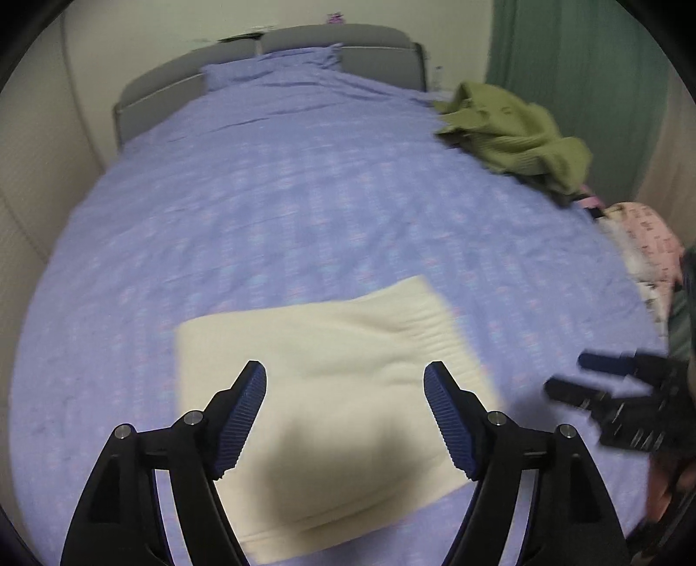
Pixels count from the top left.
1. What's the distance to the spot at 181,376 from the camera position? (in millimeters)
274mm
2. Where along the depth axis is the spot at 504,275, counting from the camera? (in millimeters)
370mm
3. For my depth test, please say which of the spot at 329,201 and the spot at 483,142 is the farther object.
the spot at 483,142
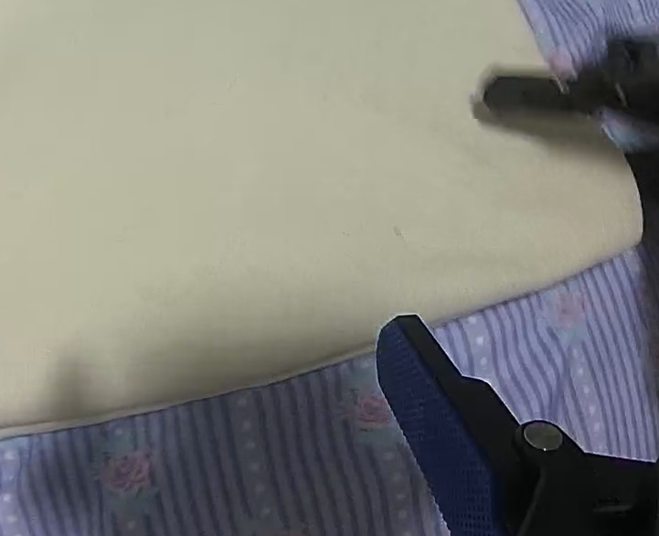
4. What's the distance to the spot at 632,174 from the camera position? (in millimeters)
258mm
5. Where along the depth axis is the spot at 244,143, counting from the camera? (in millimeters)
225mm
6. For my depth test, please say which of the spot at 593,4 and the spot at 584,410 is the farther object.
the spot at 593,4
